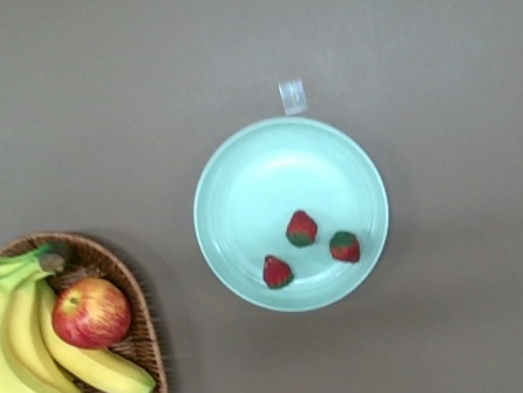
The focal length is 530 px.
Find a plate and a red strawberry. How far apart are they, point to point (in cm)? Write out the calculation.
Plate: pixel (282, 165), depth ~ 54.9 cm
Red strawberry: pixel (302, 227), depth ~ 53.8 cm
Offset in the image plane ~ 6.7 cm
Depth offset = 54.9 - 53.8 = 1.1 cm
Total distance = sqrt(offset in the image plane**2 + depth offset**2) = sqrt(6.7**2 + 1.1**2) = 6.8 cm
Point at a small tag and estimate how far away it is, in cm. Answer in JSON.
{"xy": [293, 96], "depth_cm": 53.8}
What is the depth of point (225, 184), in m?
0.554
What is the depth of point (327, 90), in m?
0.534
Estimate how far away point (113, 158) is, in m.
0.569
